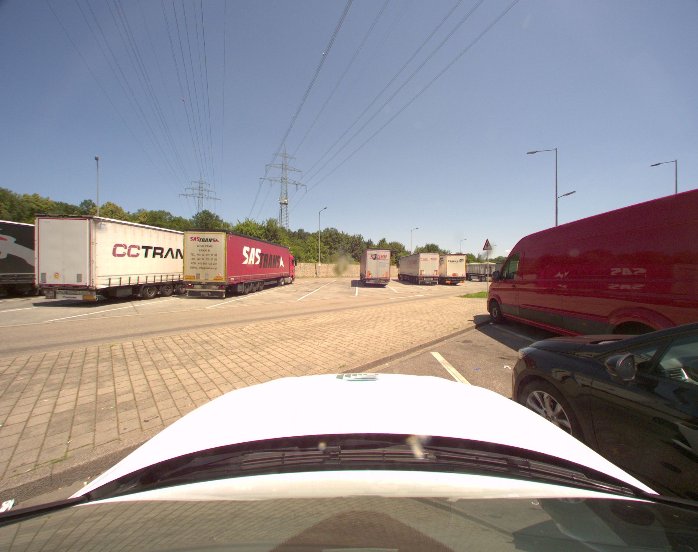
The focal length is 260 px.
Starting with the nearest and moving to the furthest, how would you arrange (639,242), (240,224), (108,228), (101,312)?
1. (639,242)
2. (101,312)
3. (108,228)
4. (240,224)

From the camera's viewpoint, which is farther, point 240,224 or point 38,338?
point 240,224

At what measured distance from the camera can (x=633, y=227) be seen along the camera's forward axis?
3799mm

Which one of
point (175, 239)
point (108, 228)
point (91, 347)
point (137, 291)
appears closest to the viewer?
point (91, 347)

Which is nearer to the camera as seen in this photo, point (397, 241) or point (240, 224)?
point (240, 224)

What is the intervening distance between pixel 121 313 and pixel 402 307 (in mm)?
11343

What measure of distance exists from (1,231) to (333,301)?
16.8 m

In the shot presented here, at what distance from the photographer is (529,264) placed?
6.29m

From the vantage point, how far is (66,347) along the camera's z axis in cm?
543

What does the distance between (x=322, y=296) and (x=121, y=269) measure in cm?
1063

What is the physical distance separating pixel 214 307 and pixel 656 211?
14045 millimetres

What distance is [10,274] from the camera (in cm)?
1358

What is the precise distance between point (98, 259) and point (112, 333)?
23.6 feet

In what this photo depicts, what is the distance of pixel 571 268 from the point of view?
4956 mm

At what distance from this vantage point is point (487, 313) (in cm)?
927

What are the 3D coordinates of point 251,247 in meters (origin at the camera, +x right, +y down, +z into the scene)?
(-7.30, -1.88, 18.65)

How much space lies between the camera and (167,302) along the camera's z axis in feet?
44.9

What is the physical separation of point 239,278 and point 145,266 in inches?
188

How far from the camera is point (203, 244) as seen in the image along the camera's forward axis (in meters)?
15.0

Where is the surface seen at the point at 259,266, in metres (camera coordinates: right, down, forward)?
(-7.23, -0.58, 20.12)

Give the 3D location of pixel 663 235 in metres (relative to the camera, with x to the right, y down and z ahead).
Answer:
(4.02, -0.49, 3.39)

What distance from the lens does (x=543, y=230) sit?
234 inches

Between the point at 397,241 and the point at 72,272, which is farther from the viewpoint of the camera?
the point at 397,241
